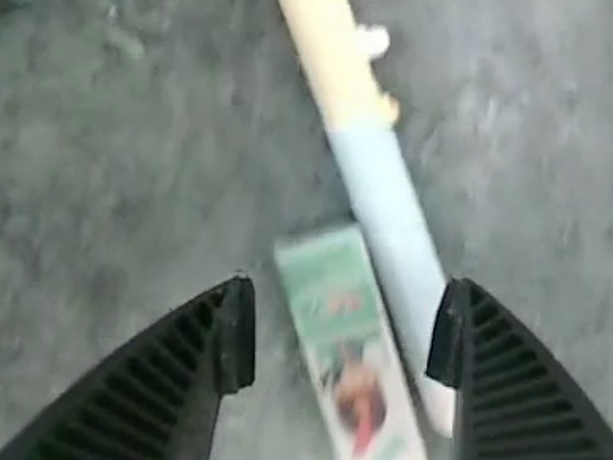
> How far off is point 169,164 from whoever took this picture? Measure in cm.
14.4 centimetres
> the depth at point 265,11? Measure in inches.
5.6 inches
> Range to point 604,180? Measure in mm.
150 millimetres
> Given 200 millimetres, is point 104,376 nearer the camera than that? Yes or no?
Yes
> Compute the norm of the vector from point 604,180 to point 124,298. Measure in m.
0.102 metres
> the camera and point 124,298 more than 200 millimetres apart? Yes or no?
No
